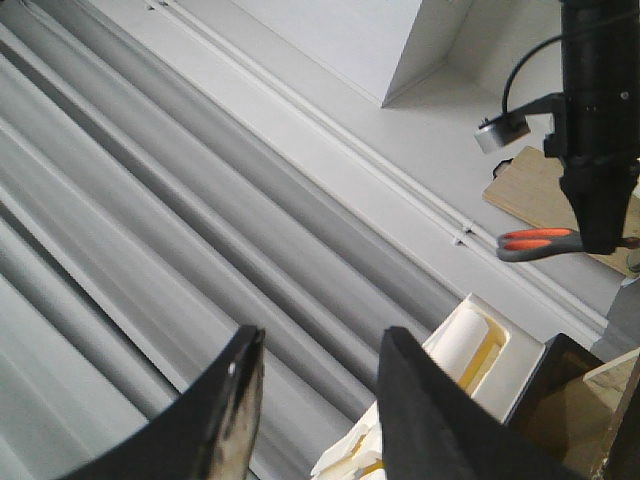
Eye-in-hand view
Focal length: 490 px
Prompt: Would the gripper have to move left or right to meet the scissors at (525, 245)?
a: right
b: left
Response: a

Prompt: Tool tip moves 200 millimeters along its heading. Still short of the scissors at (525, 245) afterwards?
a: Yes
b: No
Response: a

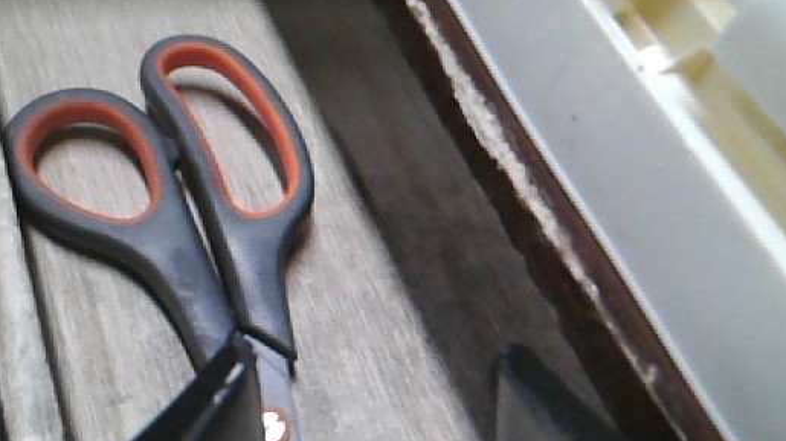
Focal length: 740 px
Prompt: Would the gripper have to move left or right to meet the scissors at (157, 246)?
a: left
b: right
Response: a

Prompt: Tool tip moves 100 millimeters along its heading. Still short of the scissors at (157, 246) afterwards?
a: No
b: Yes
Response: a

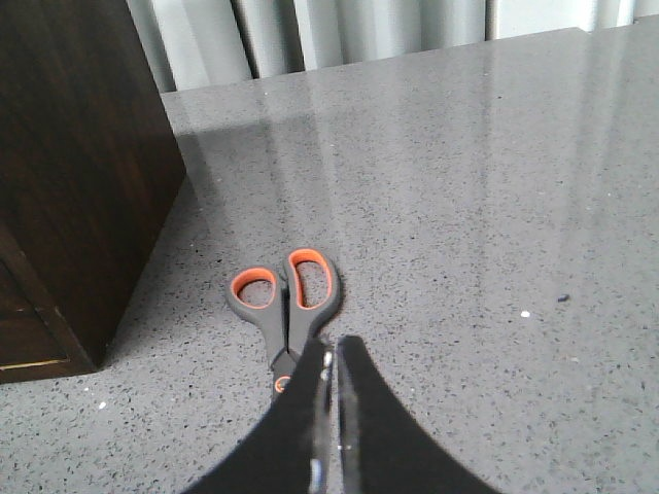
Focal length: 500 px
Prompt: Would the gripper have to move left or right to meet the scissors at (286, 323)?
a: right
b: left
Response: b

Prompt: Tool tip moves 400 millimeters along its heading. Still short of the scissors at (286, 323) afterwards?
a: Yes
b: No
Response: b

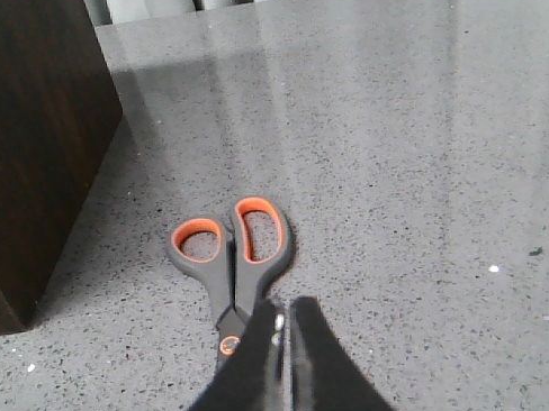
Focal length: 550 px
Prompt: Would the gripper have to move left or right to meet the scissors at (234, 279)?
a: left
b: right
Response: a

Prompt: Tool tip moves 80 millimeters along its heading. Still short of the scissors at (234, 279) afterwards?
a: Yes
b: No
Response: a

